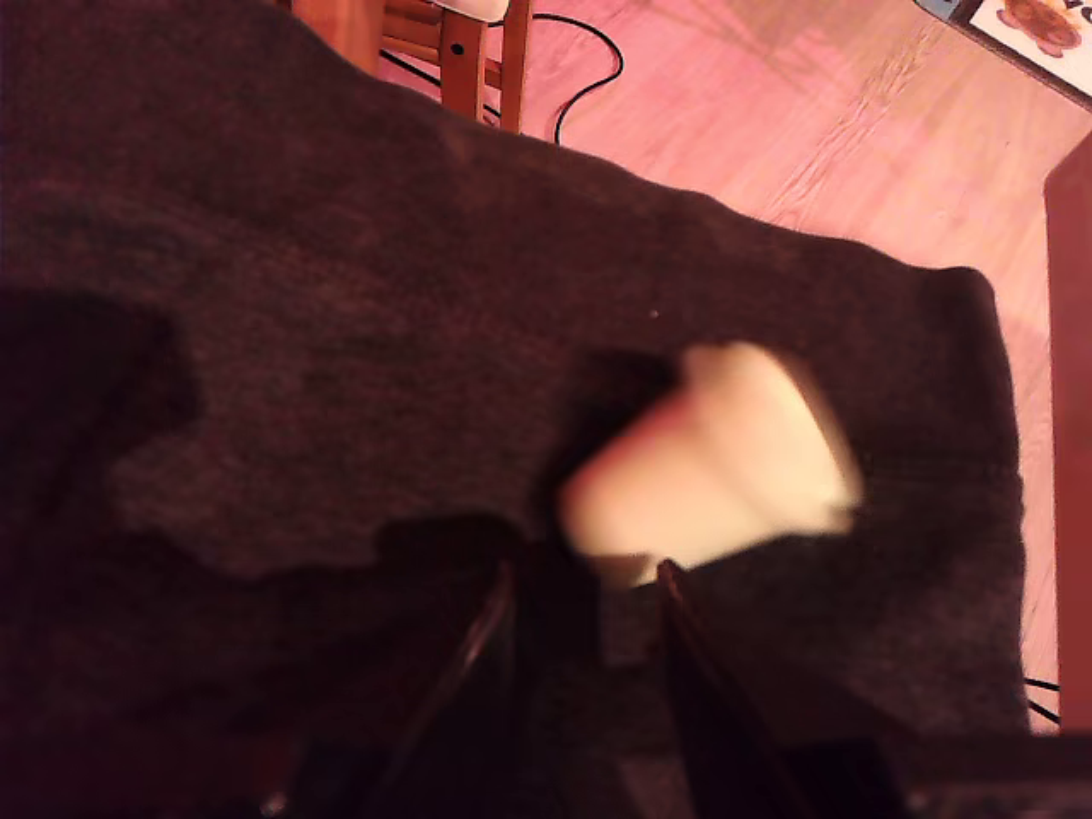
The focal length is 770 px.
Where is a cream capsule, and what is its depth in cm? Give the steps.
Location: (717, 463)
Edge pixels: (681, 379), (726, 556)
Apparent span = sqrt((726 - 681)^2 + (556 - 379)^2) = 183 px
Physical span: about 3.9 cm
Distance from the camera = focal length * physical span / apparent span = 770 * 3.9 / 183 = 16.4 cm
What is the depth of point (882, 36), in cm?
148.8
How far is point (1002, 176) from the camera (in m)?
1.380
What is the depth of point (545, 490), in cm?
15.0
